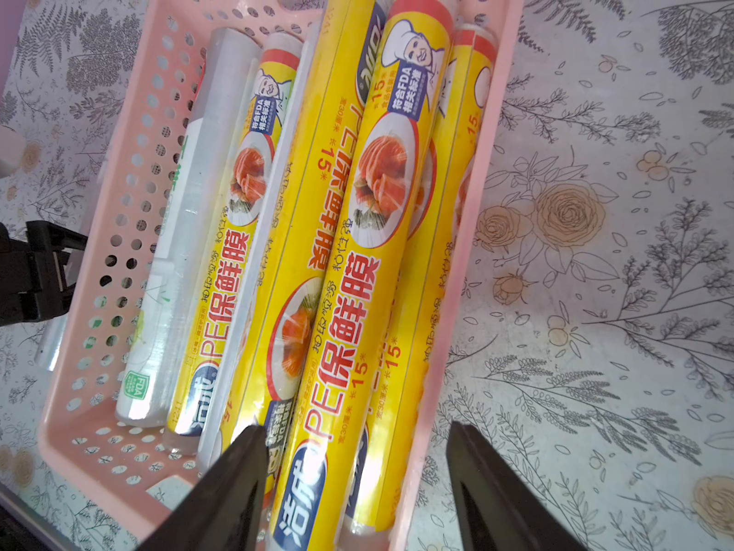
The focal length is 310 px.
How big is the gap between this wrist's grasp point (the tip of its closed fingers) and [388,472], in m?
0.10

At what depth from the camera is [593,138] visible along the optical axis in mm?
204

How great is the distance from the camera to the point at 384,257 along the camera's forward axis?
167 millimetres

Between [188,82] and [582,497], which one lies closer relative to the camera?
[582,497]

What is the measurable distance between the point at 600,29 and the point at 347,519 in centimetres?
33.1

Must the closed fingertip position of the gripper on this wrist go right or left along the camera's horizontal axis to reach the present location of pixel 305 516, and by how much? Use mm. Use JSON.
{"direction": "left", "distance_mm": 29}

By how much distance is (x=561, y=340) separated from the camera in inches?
7.79

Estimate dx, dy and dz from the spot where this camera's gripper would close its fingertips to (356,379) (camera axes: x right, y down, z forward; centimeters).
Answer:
(-0.2, 0.2, 6.9)

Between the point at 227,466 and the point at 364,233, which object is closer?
the point at 227,466

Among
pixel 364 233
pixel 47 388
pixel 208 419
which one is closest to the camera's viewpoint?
pixel 364 233

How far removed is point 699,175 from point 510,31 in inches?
5.62

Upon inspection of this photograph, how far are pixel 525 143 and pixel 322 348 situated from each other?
18.6 centimetres

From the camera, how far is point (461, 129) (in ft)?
0.61

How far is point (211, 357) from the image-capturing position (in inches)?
9.16

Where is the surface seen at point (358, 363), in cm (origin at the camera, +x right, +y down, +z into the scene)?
(-0.5, 4.4, 16.5)

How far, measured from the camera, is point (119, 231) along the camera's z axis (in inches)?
9.14

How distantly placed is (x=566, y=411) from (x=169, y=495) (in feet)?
0.85

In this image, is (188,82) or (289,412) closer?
(289,412)

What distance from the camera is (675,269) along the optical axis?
7.29 inches

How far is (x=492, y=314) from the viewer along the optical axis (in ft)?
0.69

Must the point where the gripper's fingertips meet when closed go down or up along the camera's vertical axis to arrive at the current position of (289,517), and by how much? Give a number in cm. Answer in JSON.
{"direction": "down", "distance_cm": 7.0}

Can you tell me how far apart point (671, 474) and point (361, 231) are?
21.0 centimetres

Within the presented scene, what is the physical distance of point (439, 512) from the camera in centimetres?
20.8

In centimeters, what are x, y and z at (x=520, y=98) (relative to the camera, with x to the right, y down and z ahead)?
(10.7, -11.5, 21.9)

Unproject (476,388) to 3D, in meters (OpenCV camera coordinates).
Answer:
(0.072, 0.069, 0.209)

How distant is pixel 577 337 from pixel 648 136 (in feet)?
0.40

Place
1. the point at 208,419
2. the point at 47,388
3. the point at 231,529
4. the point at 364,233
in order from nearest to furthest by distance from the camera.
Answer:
the point at 231,529 → the point at 364,233 → the point at 208,419 → the point at 47,388
